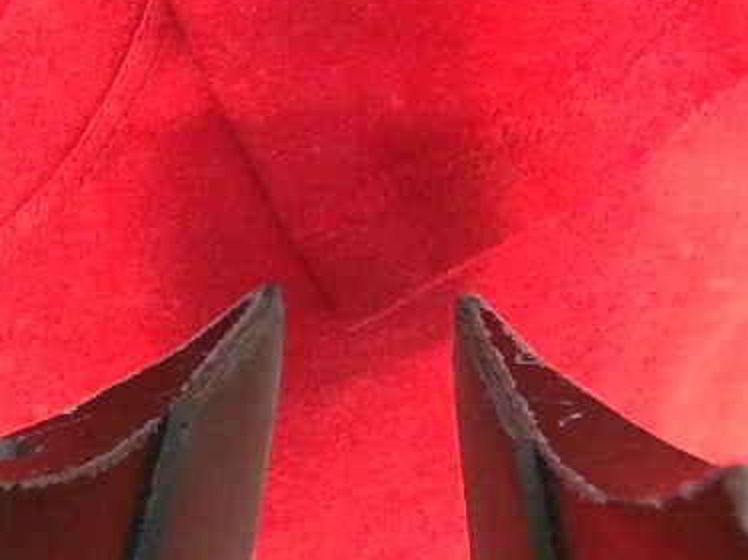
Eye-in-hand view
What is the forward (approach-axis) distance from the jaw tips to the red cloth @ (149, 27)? 0.03 m
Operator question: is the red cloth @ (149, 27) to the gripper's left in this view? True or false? true
